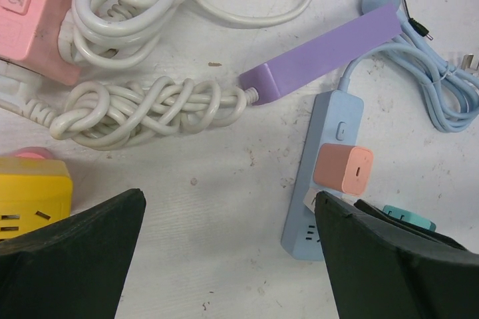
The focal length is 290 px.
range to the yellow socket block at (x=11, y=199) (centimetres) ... 14.8
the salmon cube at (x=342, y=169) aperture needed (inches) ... 1.9
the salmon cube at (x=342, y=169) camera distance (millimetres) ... 244
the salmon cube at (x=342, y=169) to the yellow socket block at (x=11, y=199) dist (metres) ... 0.229
